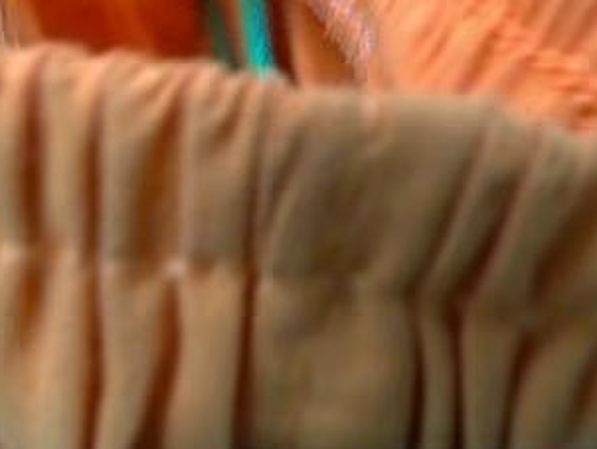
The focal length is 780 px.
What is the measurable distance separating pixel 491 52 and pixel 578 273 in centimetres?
4.5

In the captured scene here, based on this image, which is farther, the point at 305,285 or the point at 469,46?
the point at 469,46

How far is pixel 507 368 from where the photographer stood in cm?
6.5

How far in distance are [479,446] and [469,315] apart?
0.034ft

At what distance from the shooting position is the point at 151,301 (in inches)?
2.52

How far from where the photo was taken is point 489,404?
6.5cm

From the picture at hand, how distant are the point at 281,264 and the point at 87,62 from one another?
0.071 feet

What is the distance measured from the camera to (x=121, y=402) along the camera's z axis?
0.065 m

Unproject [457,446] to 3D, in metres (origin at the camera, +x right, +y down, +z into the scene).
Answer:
(0.013, 0.018, 0.067)

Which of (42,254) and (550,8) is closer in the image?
(42,254)

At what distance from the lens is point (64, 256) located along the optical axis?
6.5 cm

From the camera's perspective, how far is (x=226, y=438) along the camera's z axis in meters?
0.065

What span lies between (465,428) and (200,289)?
0.024 metres

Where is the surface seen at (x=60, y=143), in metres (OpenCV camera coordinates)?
(-0.018, -0.006, 0.060)

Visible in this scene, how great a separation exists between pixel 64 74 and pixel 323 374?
31 millimetres

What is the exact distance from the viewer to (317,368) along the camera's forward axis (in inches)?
2.51

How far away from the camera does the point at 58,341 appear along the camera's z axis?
0.217 ft

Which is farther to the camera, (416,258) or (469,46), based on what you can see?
(469,46)

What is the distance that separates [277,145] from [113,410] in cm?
2.6

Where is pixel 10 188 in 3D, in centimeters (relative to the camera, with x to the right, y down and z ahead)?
(-2.3, -0.3, 6.3)

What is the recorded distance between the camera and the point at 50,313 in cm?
6.6
